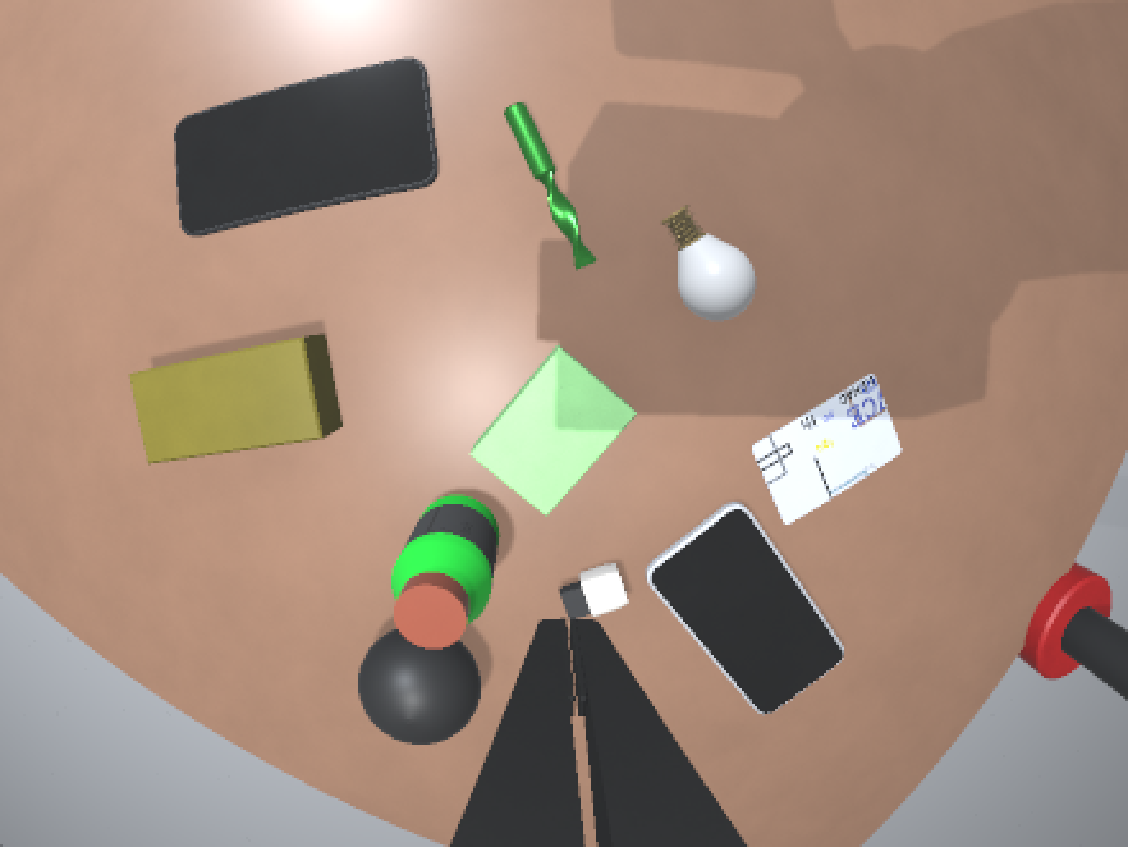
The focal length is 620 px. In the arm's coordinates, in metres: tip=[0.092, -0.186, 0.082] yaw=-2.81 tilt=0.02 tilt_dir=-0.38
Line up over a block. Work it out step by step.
Block: at (553, 431)
Spot straight below the gripper: (551, 449)
Gap right in the image ≈ 0.000 m
Gap up in the image ≈ 0.009 m
Image right, in the arm's axes = (cos(yaw), sin(yaw)) = (cos(-2.81), sin(-2.81)) = (-0.946, -0.326)
Image up, in the arm's axes = (-sin(yaw), cos(yaw)) = (0.326, -0.946)
Move = gap right * image right + gap up * image up = 0.000 * (-0.946, -0.326) + 0.009 * (0.326, -0.946) = (0.003, -0.009) m
Target = tip + move = (0.092, -0.186) + (0.003, -0.009) = (0.095, -0.195) m
Length of the move = sqrt(0.003^2 + (-0.009)^2) = 0.009 m
Lined up before moving (within 0.02 m)? 0.009 < 0.02, so yes
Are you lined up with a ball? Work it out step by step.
Ball: at (418, 689)
Spot straight below the gripper: (551, 449)
Gap right in the image ≈ -0.063 m
Gap up in the image ≈ -0.117 m
Image right, in the arm's axes = (cos(yaw), sin(yaw)) = (cos(-2.81), sin(-2.81)) = (-0.946, -0.326)
Image up, in the arm's axes = (-sin(yaw), cos(yaw)) = (0.326, -0.946)
Move = gap right * image right + gap up * image up = -0.063 * (-0.946, -0.326) + (-0.117) * (0.326, -0.946) = (0.021, 0.131) m
Target = tip + move = (0.092, -0.186) + (0.021, 0.131) = (0.113, -0.055) m
Length of the move = sqrt(0.021^2 + 0.131^2) = 0.133 m
Lined up (within 0.02 m)? 0.133 >= 0.02, so no
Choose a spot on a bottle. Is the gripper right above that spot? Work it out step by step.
Bottle: at (446, 571)
Spot straight below the gripper: (551, 449)
Gap right in the image ≈ -0.044 m
Gap up in the image ≈ -0.041 m
Image right, in the arm's axes = (cos(yaw), sin(yaw)) = (cos(-2.81), sin(-2.81)) = (-0.946, -0.326)
Image up, in the arm's axes = (-sin(yaw), cos(yaw)) = (0.326, -0.946)
Move = gap right * image right + gap up * image up = -0.044 * (-0.946, -0.326) + (-0.041) * (0.326, -0.946) = (0.028, 0.053) m
Target = tip + move = (0.092, -0.186) + (0.028, 0.053) = (0.120, -0.133) m
Length of the move = sqrt(0.028^2 + 0.053^2) = 0.060 m
Lined up (within 0.02 m)? 0.060 >= 0.02, so no
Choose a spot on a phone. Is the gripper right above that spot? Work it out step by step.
Phone: at (745, 607)
Spot straight below the gripper: (551, 449)
Gap right in the image ≈ 0.116 m
Gap up in the image ≈ -0.097 m
Image right, in the arm's axes = (cos(yaw), sin(yaw)) = (cos(-2.81), sin(-2.81)) = (-0.946, -0.326)
Image up, in the arm's axes = (-sin(yaw), cos(yaw)) = (0.326, -0.946)
Move = gap right * image right + gap up * image up = 0.116 * (-0.946, -0.326) + (-0.097) * (0.326, -0.946) = (-0.141, 0.054) m
Target = tip + move = (0.092, -0.186) + (-0.141, 0.054) = (-0.049, -0.132) m
Length of the move = sqrt((-0.141)^2 + 0.054^2) = 0.151 m
Lined up (within 0.02 m)? 0.151 >= 0.02, so no
